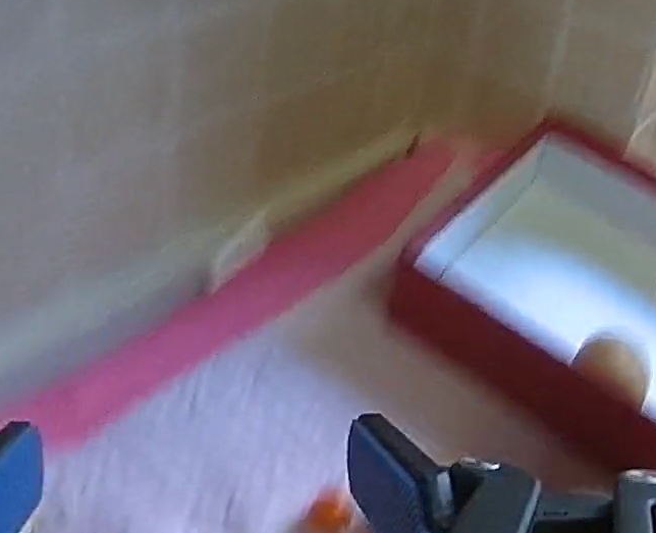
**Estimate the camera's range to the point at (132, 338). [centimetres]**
45.7 centimetres

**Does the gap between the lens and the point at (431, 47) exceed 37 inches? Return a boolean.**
false

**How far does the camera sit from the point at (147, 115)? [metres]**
0.406 metres

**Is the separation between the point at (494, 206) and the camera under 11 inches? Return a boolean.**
false

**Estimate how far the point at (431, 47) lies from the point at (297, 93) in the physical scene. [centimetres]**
18.4 centimetres

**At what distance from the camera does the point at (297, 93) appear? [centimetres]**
51.7 centimetres

